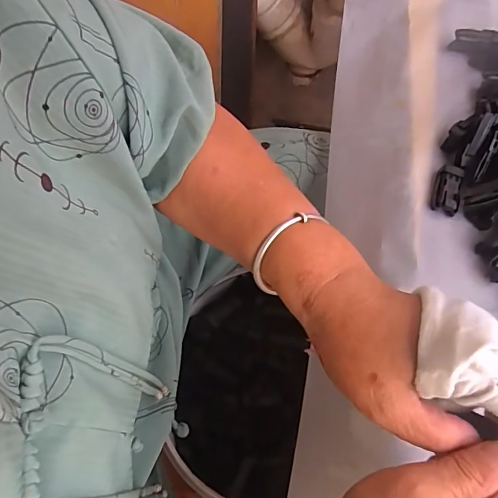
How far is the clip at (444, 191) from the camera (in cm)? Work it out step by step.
Edges: (451, 165), (443, 214)
Physical span ≈ 4.2 cm
Span in pixels = √((451 - 443)² + (214 - 165)²) = 50 px
Focal length ≈ 430 px
Distance from the camera = focal length × physical span / span in pixels = 430 × 4.2 / 50 = 36.1 cm
